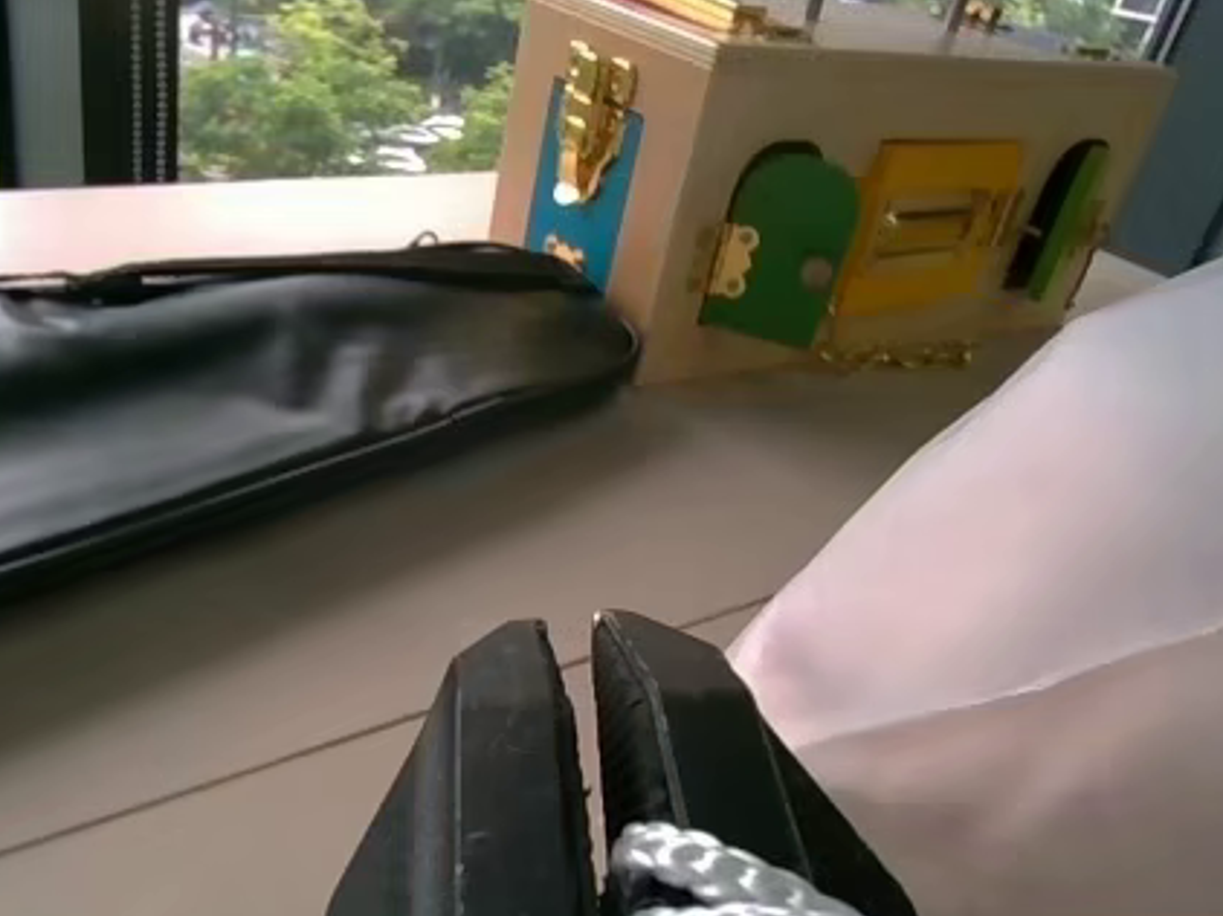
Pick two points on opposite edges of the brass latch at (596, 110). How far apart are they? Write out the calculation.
Real size ≈ 5.4 cm
Edges: (584, 201), (604, 58)
Size in the image = √((604 - 584)² + (201 - 58)²) = 144 px
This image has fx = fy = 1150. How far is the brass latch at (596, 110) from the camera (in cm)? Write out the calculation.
Distance from the camera = focal length · real size / size in the image = 1150 · 5.4 / 144 = 43.1 cm
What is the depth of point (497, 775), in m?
0.07
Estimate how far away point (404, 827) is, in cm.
7.0
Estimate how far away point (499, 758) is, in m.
0.07
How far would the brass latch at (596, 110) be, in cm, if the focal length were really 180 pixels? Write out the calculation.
Distance from the camera = focal length · real size / size in the image = 180 · 5.4 / 144 = 6.8 cm
